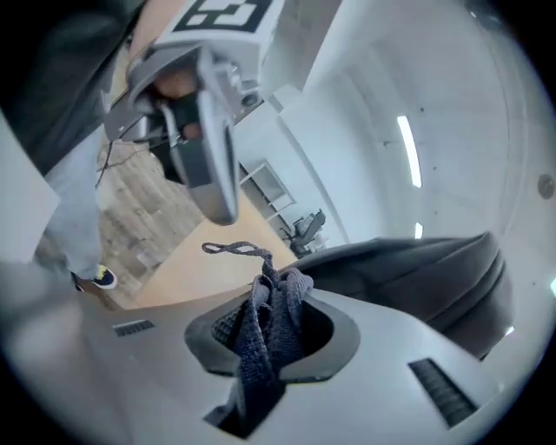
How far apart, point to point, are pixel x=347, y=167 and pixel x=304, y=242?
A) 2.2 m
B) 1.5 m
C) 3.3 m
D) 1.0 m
A) 2.2 m
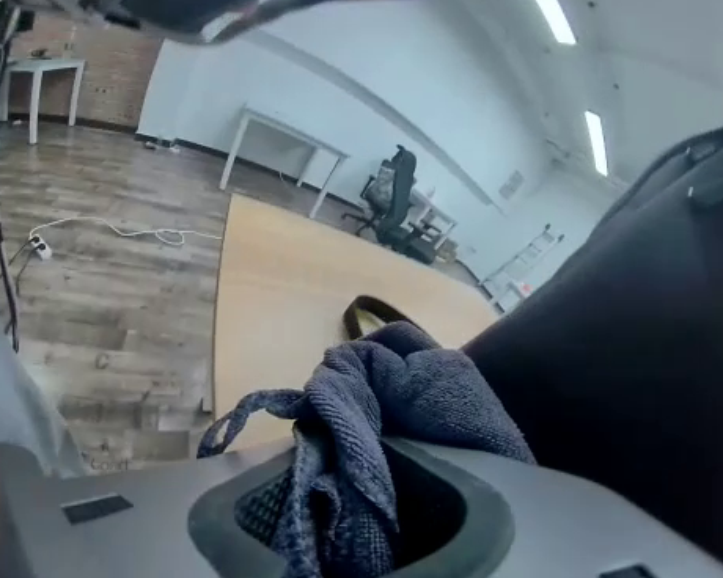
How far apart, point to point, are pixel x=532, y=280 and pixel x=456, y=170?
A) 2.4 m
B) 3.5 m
A) 2.4 m
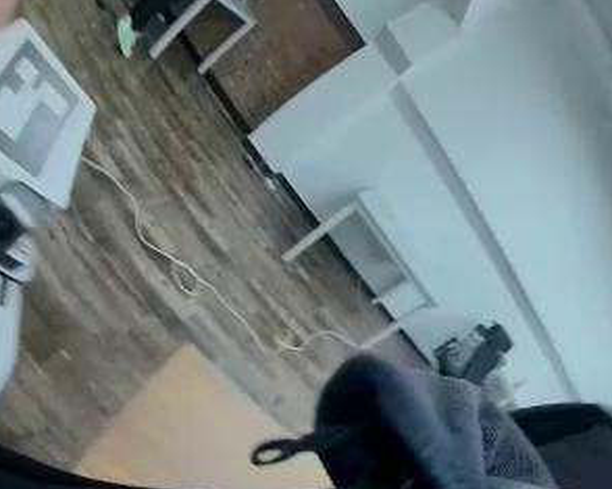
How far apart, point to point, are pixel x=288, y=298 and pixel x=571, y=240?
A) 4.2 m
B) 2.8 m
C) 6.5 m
B) 2.8 m
